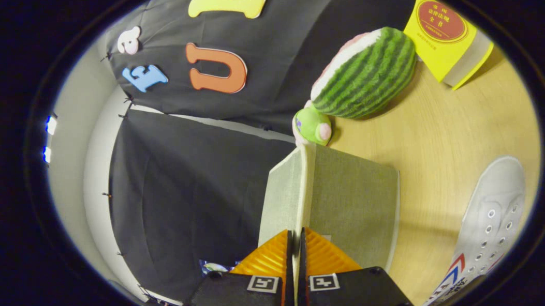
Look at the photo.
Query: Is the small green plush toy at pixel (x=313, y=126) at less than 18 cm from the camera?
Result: No.
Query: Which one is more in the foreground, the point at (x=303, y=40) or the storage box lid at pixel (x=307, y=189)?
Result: storage box lid at pixel (x=307, y=189)
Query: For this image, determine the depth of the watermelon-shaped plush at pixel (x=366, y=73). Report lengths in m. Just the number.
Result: 0.208
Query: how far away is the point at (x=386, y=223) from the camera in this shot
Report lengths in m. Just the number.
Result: 0.170
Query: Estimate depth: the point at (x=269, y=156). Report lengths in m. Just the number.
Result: 1.007
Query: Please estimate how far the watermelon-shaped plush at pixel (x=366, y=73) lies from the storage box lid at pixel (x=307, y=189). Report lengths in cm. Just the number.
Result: 23.1
